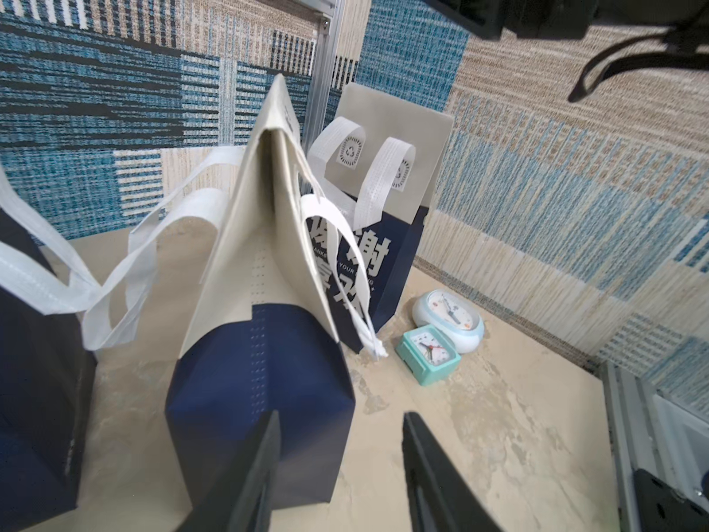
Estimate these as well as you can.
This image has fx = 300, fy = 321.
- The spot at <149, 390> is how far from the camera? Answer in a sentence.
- The depth is 285 mm.
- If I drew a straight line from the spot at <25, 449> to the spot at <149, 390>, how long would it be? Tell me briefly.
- Just about 131 mm.
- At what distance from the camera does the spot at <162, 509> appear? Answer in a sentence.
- It's 222 mm away.
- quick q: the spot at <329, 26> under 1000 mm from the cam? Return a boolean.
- True
